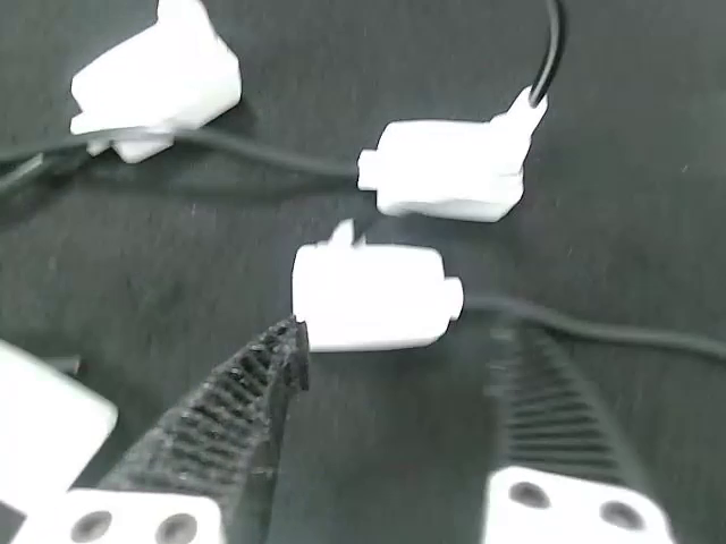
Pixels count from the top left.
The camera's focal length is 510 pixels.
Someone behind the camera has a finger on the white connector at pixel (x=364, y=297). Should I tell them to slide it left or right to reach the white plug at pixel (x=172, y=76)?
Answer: Left
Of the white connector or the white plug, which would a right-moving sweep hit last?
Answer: The white connector
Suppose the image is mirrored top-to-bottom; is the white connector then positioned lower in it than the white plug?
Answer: No
